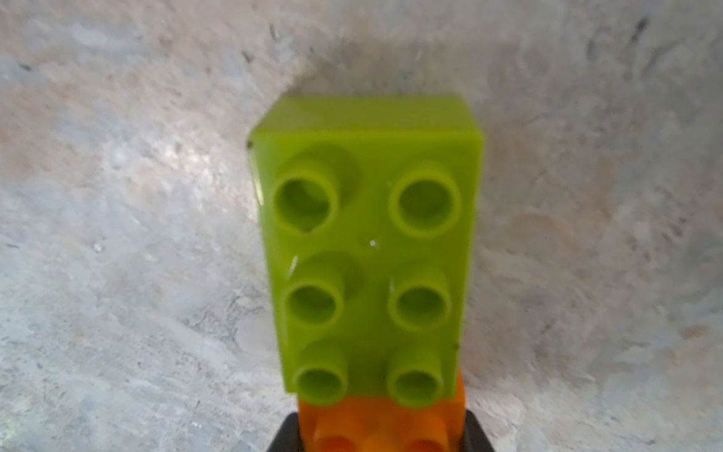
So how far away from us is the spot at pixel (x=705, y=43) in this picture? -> around 65mm
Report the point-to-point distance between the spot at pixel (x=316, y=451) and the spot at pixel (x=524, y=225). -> around 57mm
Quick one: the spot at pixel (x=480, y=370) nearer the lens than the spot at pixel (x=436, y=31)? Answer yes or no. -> no
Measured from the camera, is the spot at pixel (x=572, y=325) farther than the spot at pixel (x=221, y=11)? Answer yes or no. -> yes
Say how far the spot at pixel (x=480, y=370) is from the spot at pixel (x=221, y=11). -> around 91mm
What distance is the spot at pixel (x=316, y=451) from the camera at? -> around 83mm
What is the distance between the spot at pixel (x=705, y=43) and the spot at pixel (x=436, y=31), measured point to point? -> around 45mm
